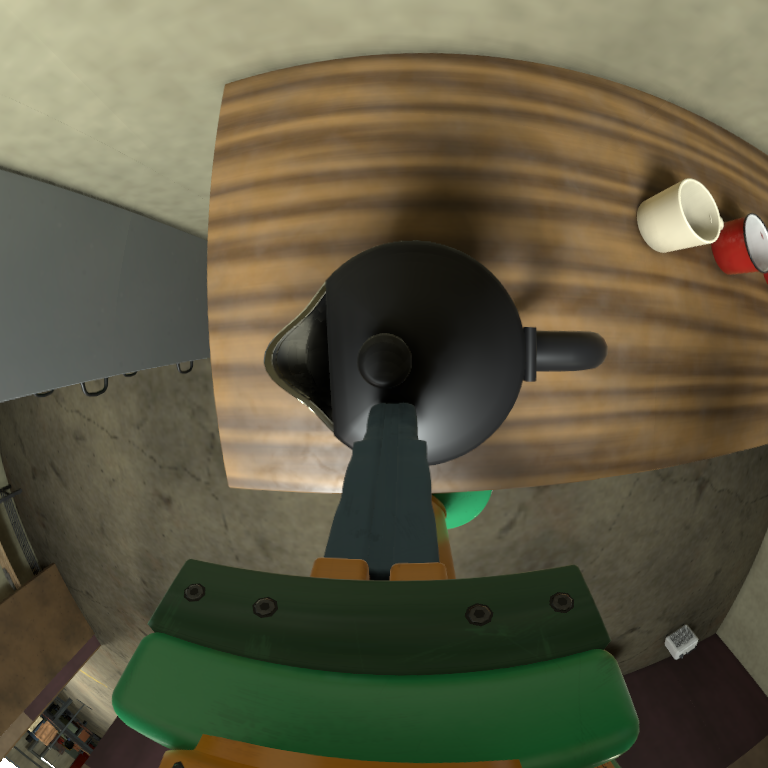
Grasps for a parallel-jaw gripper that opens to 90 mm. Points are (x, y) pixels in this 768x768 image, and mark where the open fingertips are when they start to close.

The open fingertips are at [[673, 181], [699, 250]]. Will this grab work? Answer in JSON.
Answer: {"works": true}

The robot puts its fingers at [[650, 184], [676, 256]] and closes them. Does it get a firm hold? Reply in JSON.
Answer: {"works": false, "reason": "slips"}

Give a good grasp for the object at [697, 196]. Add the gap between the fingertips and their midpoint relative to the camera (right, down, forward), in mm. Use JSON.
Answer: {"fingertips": [[670, 182], [698, 250]], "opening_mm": 90, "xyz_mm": [366, -204, 270]}

